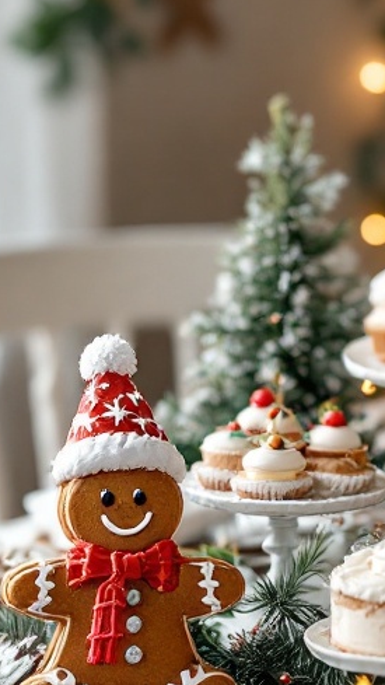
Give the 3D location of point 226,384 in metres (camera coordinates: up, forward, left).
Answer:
(-0.05, 1.89, -0.04)

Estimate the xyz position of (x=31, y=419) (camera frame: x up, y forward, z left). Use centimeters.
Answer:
(-16, 353, 33)

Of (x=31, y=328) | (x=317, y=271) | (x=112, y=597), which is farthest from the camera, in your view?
(x=31, y=328)

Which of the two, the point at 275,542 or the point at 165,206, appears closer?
the point at 275,542

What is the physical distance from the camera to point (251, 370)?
6.17ft

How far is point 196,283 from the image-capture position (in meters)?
2.73

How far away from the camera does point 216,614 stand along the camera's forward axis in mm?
1310

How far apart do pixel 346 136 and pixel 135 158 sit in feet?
2.59

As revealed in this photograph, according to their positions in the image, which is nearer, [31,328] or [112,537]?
[112,537]

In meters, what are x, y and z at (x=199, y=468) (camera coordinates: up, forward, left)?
(-0.11, 1.48, -0.01)

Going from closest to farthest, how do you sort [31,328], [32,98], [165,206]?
1. [31,328]
2. [32,98]
3. [165,206]

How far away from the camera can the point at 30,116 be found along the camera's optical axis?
3469 mm

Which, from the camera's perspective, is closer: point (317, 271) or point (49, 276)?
point (317, 271)

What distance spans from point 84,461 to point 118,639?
0.14m

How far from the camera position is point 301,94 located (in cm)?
446

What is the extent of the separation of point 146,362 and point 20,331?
1283 millimetres

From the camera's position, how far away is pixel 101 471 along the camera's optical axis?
4.18 ft

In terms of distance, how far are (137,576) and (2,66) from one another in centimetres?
227

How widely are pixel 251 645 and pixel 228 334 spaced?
23.6 inches

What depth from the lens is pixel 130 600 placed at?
1295 mm

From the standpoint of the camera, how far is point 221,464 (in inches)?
57.5

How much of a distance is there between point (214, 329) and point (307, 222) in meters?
0.16

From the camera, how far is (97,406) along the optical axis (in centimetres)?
130
